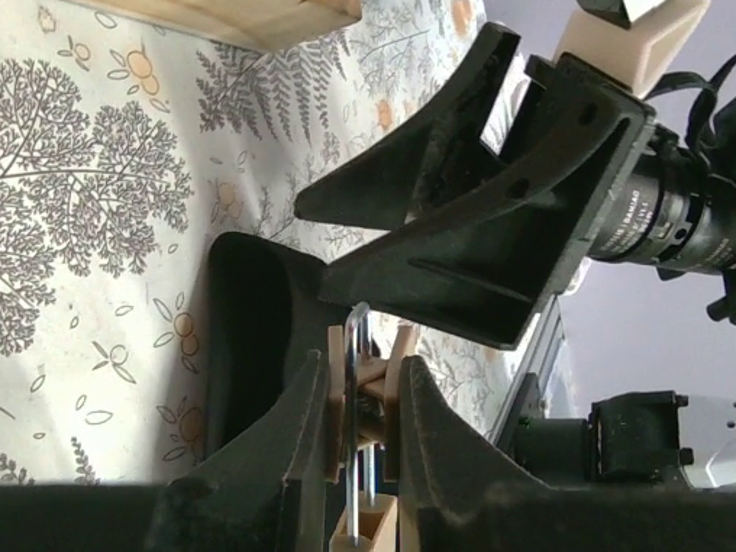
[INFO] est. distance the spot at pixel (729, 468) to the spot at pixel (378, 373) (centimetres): 43.7
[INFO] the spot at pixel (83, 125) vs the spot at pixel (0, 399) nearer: spot at pixel (0, 399)
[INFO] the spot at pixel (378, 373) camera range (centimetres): 13.7
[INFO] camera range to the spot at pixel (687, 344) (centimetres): 79.2
